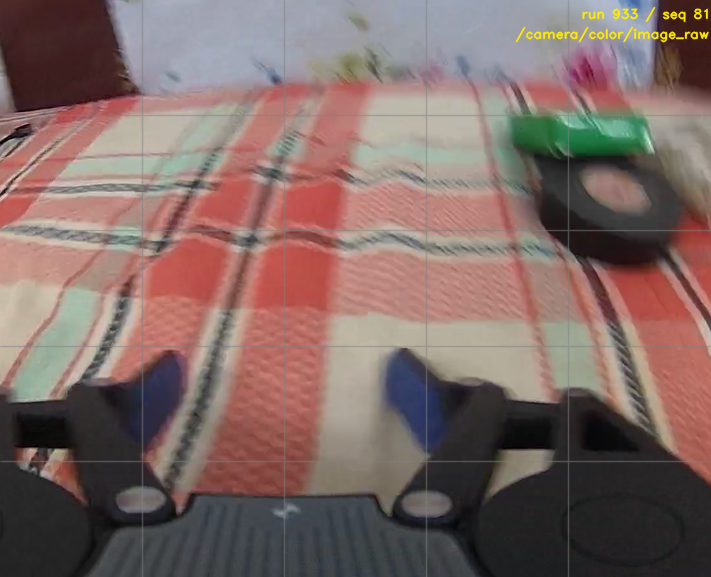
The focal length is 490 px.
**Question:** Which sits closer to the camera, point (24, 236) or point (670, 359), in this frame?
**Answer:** Point (670, 359)

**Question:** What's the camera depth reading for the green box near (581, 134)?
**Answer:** Around 203 millimetres

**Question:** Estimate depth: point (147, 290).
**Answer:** Around 186 millimetres

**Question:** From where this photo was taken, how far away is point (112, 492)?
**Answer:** Around 61 millimetres

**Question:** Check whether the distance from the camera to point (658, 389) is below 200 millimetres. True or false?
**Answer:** True

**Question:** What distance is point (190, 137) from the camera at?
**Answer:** Around 288 millimetres

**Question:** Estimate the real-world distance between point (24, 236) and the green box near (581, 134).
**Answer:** Around 289 millimetres

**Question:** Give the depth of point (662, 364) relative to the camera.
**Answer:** Around 149 millimetres

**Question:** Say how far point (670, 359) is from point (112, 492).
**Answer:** Around 176 millimetres

